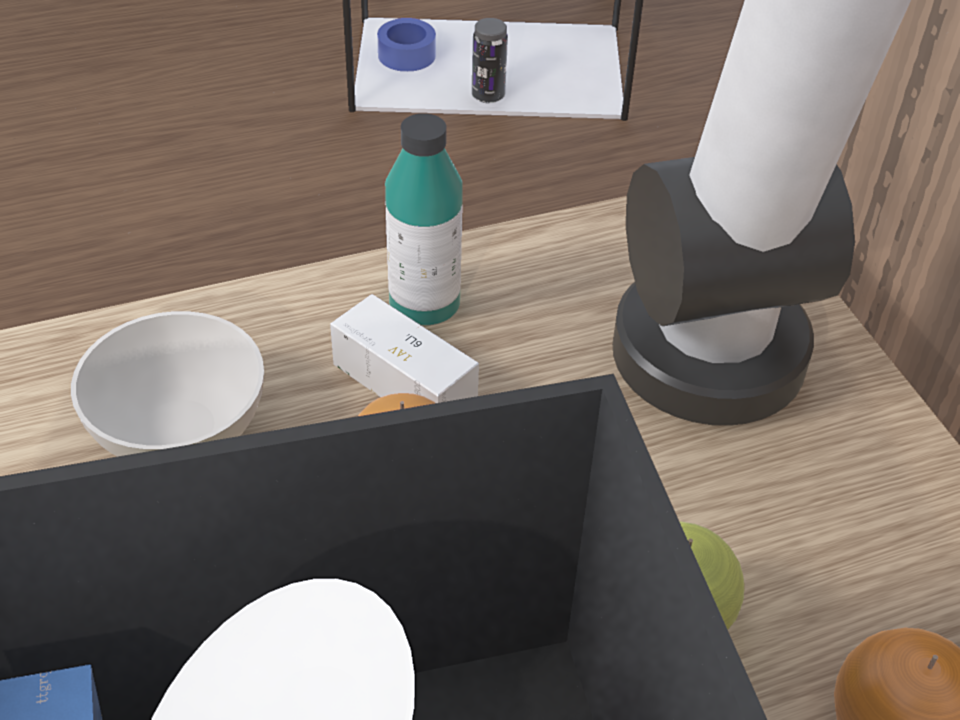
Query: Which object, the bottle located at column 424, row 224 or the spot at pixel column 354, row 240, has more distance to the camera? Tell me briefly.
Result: The spot at pixel column 354, row 240 is more distant.
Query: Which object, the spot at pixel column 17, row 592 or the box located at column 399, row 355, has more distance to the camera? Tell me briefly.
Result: I think the box located at column 399, row 355.
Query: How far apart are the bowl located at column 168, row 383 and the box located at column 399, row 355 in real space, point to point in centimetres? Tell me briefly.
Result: Approximately 16.2 cm.
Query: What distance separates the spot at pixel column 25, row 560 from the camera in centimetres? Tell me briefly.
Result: Approximately 57.6 cm.
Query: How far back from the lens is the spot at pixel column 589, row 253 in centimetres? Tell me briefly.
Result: I'd say 99.1 cm.
